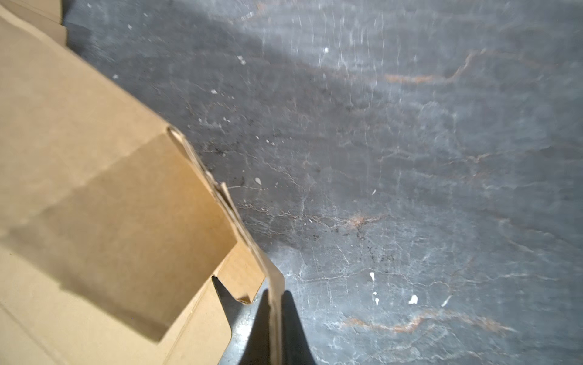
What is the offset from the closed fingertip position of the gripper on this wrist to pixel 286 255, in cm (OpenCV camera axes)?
(0.9, 2.6, 13.7)

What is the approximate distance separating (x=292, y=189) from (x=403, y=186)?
0.127 meters

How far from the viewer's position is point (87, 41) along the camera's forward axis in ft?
0.927

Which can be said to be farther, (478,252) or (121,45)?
(121,45)

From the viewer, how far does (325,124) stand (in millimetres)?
247

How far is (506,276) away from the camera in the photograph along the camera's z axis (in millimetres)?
216

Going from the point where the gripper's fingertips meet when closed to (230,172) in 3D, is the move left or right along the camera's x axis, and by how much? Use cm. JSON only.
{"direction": "left", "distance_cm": 5.7}

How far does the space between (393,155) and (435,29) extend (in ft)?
0.528

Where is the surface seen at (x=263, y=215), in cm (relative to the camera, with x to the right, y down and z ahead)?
(-1.8, 3.5, 23.8)

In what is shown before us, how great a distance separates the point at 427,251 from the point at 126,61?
432mm

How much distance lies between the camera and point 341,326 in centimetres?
21.9

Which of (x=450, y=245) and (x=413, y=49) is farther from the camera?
(x=413, y=49)

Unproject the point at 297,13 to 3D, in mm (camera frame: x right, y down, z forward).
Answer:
(25, -208, 268)

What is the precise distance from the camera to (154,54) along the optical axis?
27.3cm

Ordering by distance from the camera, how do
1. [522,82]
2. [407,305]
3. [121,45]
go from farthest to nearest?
[121,45], [522,82], [407,305]

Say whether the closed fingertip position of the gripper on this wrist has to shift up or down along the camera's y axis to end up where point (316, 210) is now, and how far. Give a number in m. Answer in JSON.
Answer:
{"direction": "up", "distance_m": 0.021}

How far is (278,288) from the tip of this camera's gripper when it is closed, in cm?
0.9

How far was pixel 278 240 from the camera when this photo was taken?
234 millimetres

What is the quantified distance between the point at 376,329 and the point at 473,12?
37.0 centimetres

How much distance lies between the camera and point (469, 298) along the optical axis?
215mm

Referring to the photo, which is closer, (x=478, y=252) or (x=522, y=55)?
(x=478, y=252)

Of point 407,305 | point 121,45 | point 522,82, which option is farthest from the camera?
point 121,45

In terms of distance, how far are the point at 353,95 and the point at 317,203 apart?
13.2cm

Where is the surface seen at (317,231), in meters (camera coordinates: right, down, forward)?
(0.044, 0.052, 0.232)

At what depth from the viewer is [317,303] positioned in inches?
8.78

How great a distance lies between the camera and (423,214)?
0.748ft

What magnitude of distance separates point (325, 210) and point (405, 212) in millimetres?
89
